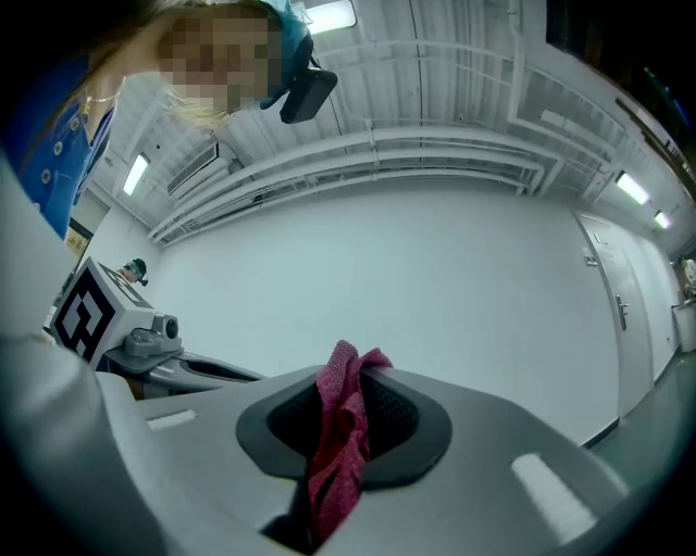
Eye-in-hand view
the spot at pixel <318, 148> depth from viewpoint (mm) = 1077
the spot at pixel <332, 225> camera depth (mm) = 1354
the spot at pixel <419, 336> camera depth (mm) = 837
